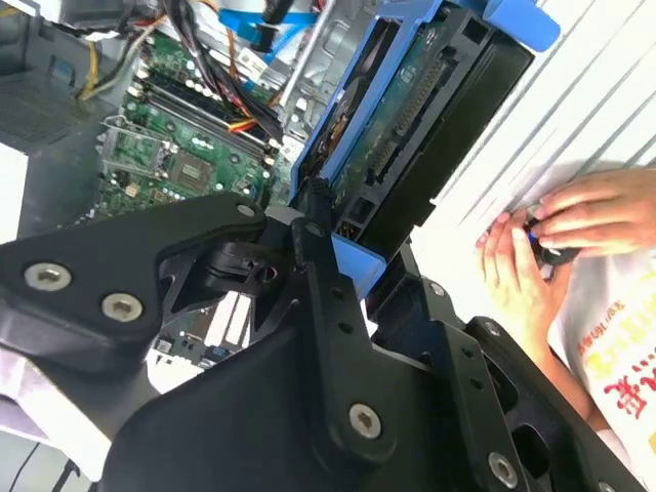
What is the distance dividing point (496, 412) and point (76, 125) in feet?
1.384

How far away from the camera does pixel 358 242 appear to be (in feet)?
0.414

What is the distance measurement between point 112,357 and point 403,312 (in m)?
0.081

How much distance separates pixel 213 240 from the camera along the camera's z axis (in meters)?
0.095

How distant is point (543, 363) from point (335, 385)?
56.9 cm

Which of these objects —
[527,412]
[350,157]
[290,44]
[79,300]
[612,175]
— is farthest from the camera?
[612,175]

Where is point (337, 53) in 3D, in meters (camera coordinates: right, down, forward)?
(0.008, -0.127, 0.270)

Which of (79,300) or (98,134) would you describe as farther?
(98,134)

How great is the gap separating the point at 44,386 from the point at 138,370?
13 millimetres

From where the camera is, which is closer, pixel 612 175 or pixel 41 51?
pixel 41 51

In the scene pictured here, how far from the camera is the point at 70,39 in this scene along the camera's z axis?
15.83 inches

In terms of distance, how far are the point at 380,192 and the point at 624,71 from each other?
44.0 centimetres

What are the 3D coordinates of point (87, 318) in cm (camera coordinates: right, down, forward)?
(-3.7, 1.1, 6.2)

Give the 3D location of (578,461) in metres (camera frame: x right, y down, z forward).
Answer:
(0.050, 0.043, 0.080)

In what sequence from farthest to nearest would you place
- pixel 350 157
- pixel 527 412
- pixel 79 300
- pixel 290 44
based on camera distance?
pixel 290 44 > pixel 350 157 > pixel 527 412 > pixel 79 300

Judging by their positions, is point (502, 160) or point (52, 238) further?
point (502, 160)

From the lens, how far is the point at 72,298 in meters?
0.063

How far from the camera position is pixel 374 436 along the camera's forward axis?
6.3 centimetres

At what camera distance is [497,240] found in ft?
1.617

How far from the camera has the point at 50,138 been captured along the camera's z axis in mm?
339

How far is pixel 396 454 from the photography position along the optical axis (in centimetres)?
6.6

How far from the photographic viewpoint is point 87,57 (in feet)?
1.344

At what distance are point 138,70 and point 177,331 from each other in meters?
0.276
